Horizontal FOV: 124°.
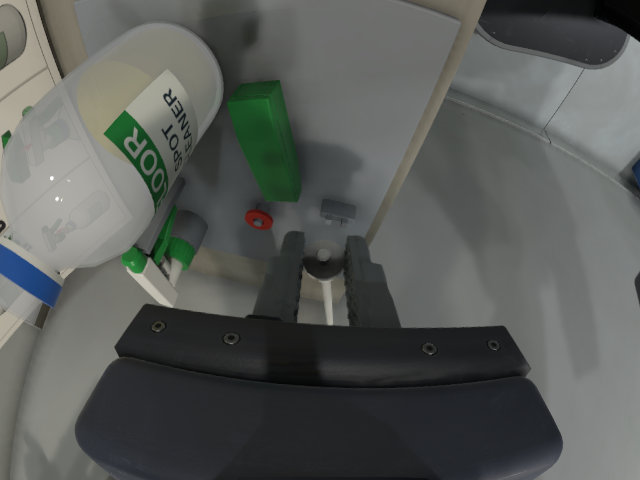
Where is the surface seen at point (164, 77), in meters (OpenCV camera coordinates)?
(-0.065, -0.068, 0.098)

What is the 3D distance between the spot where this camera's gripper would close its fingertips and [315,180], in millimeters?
63

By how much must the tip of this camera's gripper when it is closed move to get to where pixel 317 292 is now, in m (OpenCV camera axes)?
(-0.006, 0.067, 0.238)

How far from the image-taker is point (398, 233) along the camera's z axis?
0.511 m

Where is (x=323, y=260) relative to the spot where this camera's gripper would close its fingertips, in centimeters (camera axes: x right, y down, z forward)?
(-0.1, 0.5, -1.2)

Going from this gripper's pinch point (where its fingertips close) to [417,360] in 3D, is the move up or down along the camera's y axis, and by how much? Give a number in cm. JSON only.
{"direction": "down", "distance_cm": 2.5}

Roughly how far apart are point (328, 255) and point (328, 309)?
0.090 metres

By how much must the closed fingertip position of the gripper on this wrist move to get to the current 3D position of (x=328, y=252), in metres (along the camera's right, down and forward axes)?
(0.002, 0.001, -0.011)

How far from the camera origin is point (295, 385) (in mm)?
60

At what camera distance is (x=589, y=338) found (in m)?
0.441

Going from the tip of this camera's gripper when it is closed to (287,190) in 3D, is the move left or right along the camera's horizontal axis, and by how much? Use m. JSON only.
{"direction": "left", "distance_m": 0.023}

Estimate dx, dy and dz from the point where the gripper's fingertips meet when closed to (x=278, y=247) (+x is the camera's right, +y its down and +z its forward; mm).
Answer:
(-44, 3, 133)

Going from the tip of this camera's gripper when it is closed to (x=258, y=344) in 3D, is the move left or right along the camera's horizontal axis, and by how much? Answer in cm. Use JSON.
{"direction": "left", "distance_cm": 1.7}

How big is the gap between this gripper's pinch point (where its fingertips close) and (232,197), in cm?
11.4

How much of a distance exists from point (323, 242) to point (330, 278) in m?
0.022

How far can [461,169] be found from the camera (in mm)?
633

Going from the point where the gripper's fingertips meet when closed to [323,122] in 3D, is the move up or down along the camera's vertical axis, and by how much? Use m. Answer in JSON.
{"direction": "up", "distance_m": 0.073}

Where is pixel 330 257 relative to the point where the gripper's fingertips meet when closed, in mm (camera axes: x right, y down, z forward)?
(3, 4, -10)

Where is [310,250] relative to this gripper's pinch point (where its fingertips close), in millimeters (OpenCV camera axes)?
(-8, 1, -2)
